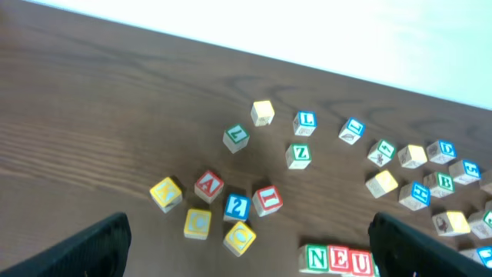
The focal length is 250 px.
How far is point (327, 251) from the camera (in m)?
0.324
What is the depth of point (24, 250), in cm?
29.0
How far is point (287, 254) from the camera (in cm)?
34.1
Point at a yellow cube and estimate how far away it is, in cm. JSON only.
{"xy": [197, 225], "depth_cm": 31.1}
